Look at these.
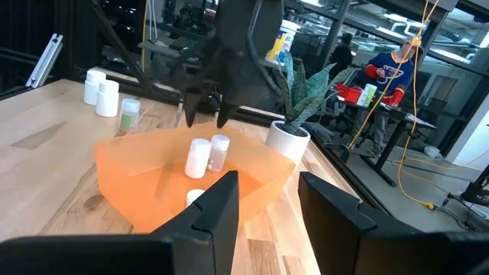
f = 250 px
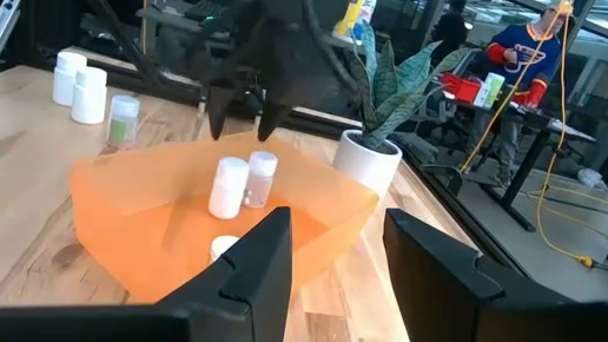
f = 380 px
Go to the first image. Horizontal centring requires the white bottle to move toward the right.
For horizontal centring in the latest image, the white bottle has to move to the right.
